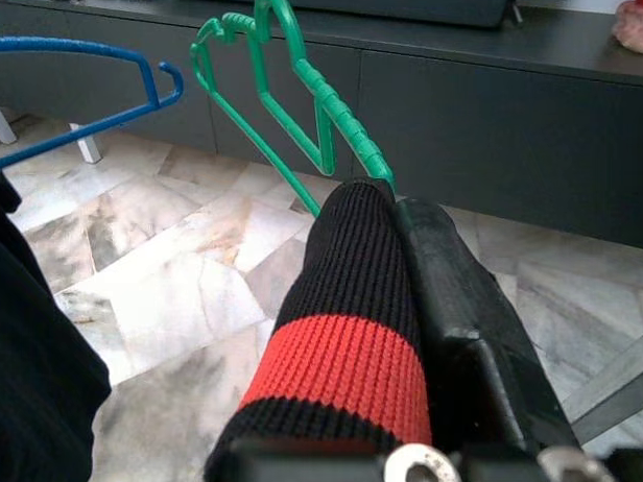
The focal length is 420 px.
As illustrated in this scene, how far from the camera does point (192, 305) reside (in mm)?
1025

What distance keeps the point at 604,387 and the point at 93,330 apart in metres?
0.995

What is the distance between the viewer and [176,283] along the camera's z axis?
1074mm

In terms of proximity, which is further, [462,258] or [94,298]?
[94,298]

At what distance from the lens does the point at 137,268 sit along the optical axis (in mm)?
1106

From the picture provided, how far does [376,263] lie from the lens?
66 millimetres

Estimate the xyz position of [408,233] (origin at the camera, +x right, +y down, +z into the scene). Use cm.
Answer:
(1.6, -0.1, 7.7)

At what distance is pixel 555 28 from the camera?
0.868 meters

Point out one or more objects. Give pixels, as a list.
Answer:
- red band [346, 356]

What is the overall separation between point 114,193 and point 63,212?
0.155 meters

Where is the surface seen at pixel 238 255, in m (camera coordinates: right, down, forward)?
(-0.227, 0.040, 1.150)

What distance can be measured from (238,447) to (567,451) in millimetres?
54

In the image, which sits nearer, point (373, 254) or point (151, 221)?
point (373, 254)

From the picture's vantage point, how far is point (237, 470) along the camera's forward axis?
64 millimetres

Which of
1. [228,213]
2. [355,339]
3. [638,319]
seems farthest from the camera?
[228,213]

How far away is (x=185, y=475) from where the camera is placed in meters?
0.750

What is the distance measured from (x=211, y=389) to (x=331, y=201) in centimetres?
87.4

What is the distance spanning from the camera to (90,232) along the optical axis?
120.9cm
